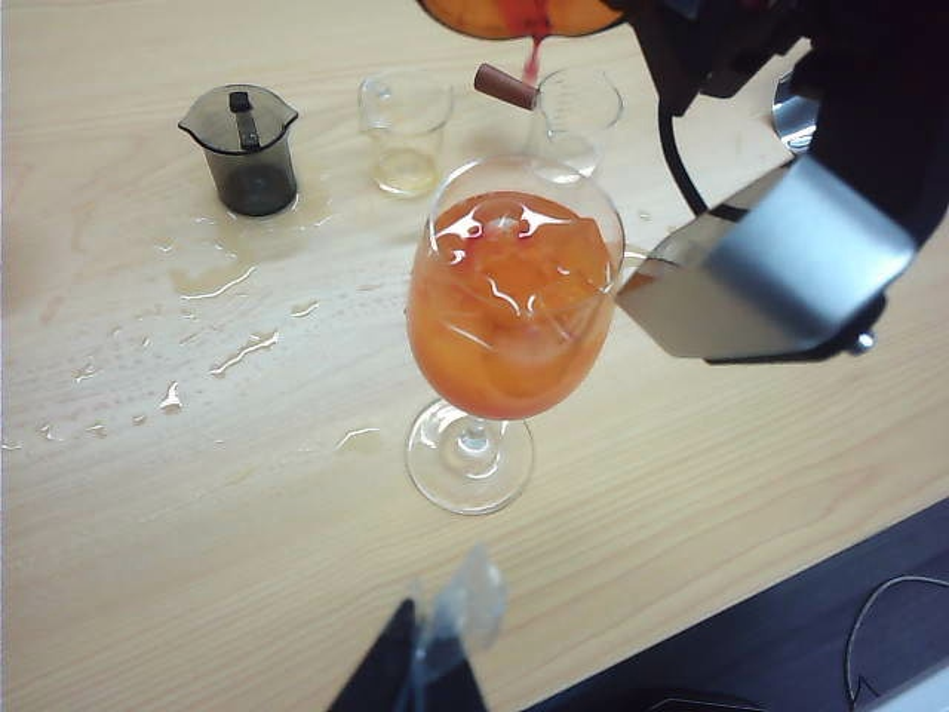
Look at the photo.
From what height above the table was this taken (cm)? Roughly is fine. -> 37 centimeters.
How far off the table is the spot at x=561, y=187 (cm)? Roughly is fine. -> 19 centimeters.
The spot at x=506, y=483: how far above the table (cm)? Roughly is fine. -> 0 centimeters.
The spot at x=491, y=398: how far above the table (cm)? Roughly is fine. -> 15 centimeters.
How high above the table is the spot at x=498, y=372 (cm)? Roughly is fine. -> 16 centimeters.
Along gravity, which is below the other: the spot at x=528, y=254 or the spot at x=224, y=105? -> The spot at x=224, y=105.
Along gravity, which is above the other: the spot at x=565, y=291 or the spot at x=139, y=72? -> The spot at x=565, y=291.
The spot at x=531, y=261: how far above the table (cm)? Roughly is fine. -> 18 centimeters.
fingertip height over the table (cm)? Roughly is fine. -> 26 centimeters.
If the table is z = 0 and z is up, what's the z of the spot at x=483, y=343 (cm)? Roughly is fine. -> 18 centimeters.
